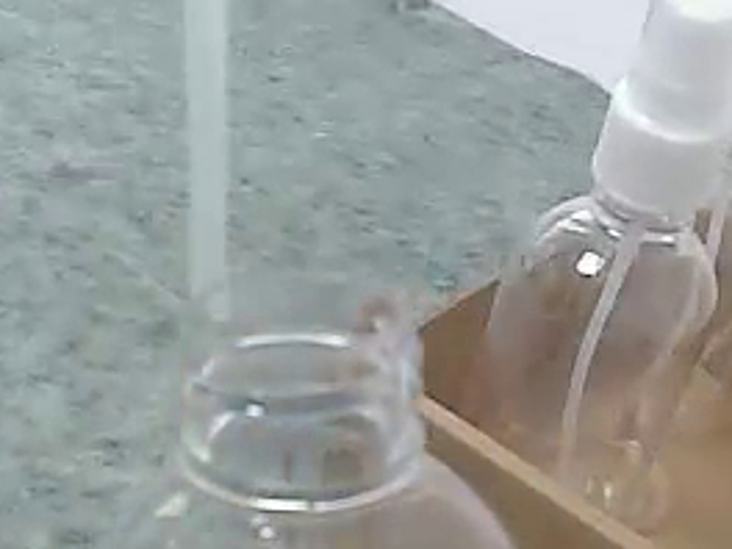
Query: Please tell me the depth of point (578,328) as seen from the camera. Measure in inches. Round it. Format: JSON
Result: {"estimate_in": 11}
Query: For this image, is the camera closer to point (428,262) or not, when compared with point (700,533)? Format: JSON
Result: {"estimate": false}
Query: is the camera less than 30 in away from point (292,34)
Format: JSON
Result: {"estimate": true}
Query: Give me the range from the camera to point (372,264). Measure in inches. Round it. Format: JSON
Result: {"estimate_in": 16}
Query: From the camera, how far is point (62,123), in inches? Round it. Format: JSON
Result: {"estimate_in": 17}
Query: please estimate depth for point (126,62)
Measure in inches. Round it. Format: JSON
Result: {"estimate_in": 19}
